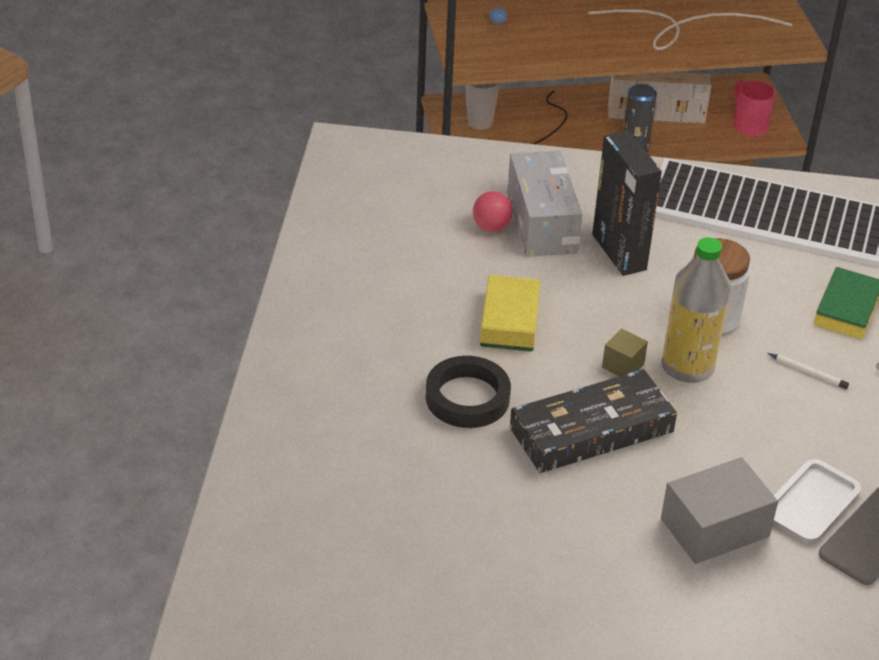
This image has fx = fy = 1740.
distance camera the box located at (544, 204)
2.38 m
Determine the physical width of the sponge located at (510, 313).
0.07 m
I'd like to know the width of the box located at (544, 204).
0.09 m
